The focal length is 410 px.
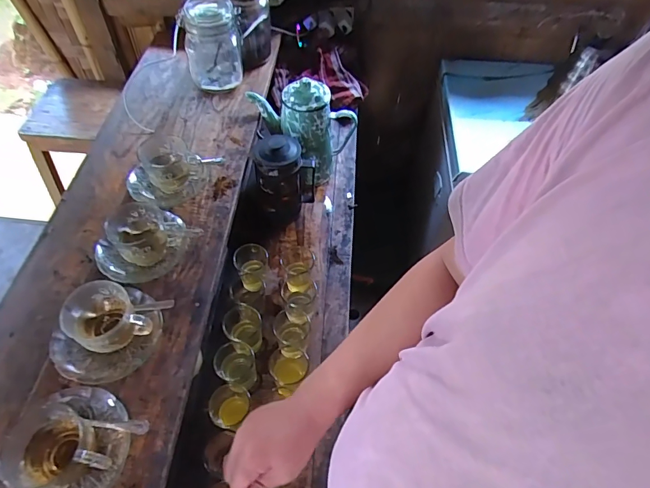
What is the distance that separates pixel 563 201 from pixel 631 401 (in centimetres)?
12.3

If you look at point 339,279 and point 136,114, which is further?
point 136,114

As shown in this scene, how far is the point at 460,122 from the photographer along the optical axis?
1100 millimetres

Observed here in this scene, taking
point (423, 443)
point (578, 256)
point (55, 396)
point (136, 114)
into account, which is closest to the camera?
point (578, 256)

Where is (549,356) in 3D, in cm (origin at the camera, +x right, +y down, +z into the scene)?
(11.9, 6.0, 22.8)

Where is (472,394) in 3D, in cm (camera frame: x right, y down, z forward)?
(9.2, 9.5, 26.5)

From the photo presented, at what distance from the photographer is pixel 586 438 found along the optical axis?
20.0 cm

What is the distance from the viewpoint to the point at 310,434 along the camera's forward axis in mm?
465

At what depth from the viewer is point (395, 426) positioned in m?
0.34

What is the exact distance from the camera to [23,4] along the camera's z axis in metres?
1.17

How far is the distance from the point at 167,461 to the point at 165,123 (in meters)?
0.60

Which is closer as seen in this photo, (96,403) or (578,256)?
(578,256)

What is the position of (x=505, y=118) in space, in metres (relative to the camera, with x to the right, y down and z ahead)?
(0.462, -0.323, 1.110)

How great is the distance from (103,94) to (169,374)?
40.57 inches

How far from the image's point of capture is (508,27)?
3.945 ft

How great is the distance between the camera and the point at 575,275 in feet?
0.77

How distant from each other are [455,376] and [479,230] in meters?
0.17

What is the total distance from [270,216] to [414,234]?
36.41 inches

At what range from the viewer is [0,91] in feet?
7.20

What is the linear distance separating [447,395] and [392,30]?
1090 mm

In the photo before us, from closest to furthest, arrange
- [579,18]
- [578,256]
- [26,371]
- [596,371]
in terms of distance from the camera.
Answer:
[596,371] < [578,256] < [26,371] < [579,18]

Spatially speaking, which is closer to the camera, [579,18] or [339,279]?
[339,279]

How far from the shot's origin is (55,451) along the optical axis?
451 mm
